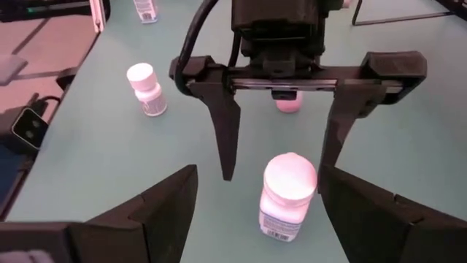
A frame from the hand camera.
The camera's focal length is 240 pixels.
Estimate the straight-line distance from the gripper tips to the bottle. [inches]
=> ~2.6 inches.
